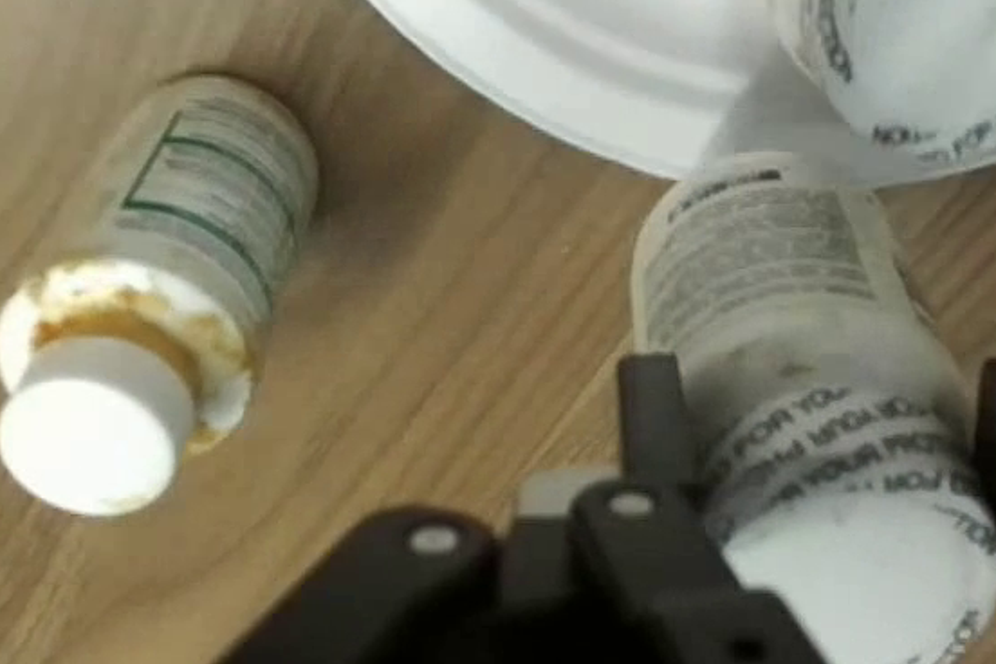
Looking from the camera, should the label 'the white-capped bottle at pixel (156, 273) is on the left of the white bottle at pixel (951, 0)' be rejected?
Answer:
no
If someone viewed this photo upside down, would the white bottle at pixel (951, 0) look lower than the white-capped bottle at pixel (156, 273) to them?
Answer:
yes
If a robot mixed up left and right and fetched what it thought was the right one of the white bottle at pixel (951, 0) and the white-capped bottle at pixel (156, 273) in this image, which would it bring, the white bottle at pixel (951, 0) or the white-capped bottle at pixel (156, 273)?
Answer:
the white-capped bottle
